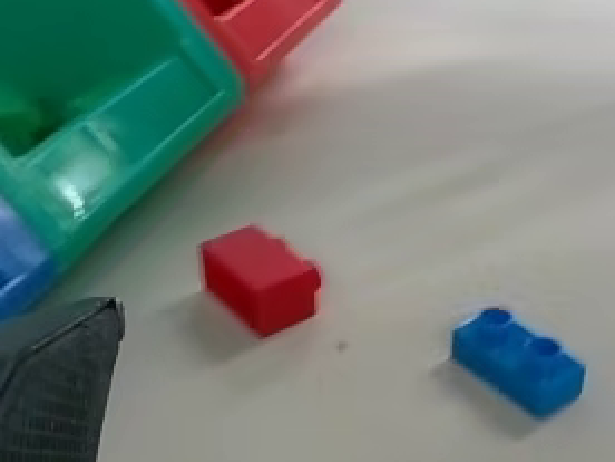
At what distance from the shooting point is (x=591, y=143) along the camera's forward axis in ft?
1.03

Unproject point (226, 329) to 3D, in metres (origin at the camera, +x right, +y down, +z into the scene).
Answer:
(-0.021, 0.026, 0.235)

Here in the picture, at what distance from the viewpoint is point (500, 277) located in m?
0.25

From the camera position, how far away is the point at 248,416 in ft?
0.67

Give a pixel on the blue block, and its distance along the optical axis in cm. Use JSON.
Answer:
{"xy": [518, 362], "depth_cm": 20.2}

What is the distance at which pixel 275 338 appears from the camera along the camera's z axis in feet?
0.76

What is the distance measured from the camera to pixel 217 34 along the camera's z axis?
303mm

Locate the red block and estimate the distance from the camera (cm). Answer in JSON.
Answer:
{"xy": [261, 277], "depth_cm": 22.9}

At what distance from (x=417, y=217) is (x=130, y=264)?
8.9 centimetres

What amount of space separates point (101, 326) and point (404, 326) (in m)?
0.14

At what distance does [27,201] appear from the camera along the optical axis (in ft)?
0.68

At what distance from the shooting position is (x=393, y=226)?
0.28m

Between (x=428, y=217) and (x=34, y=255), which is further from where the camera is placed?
(x=428, y=217)

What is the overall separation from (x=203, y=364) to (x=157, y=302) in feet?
0.10

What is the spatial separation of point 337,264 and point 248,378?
54 mm

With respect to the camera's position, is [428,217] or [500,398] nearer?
[500,398]

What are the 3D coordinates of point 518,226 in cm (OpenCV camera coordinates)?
(6.5, -0.1, 27.1)

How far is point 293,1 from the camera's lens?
0.36m
